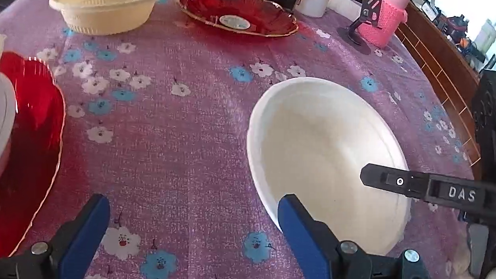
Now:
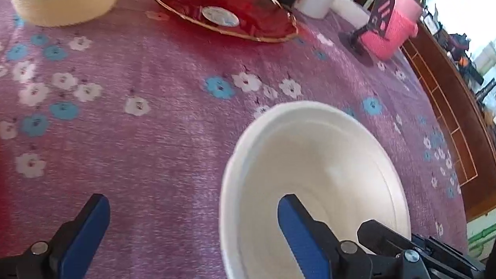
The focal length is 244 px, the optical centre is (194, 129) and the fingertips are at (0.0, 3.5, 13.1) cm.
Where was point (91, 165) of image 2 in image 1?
[151, 130]
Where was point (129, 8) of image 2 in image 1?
[160, 20]
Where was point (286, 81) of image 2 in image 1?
[293, 66]
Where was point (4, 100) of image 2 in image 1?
[69, 91]
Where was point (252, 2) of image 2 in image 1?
[258, 9]
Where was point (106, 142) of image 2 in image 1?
[160, 115]
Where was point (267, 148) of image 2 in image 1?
[277, 114]
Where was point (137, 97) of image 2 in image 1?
[179, 84]
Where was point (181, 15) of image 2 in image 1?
[205, 21]
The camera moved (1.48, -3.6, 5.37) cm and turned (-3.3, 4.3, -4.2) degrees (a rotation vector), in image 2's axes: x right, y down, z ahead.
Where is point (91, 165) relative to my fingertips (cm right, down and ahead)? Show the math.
In image 1: (151, 130)
Lens distortion: small
With the camera's turn undone = (151, 130) rotated by (3.3, -4.3, 4.2) degrees = (132, 112)
Shift in y = 112 − 165 = -53 px
Pixels from centre = 112 − 129 = -17 px
Depth = (focal length × move down − pixels from centre × move ahead) / shift = (244 × (-3.6) − (-17) × 5.37) / (-53) = (-878.4 − (-91.29)) / (-53) = -787.11 / (-53) = 14.9 cm
Right of the camera ≈ -6.7 cm
Down from the camera ≈ 2.3 cm
From the fingertips = (right, down, depth) − fingertips = (-6.7, 2.3, 14.9) − (0.0, 3.5, 13.1) = (-6.7, -1.2, 1.8) cm
Is that point where the fingertips would close? no
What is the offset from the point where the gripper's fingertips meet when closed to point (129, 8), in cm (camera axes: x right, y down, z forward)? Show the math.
In image 1: (160, 20)
Lens distortion: too large to triangulate
Depth ≈ 23.6 cm
Right of the camera ≈ -7.0 cm
Down from the camera ≈ -13.2 cm
From the fingertips = (right, down, depth) − fingertips = (-7.0, -13.2, 23.6) − (0.0, 3.5, 13.1) = (-7.0, -16.7, 10.5) cm
Is that point where the fingertips would close? no
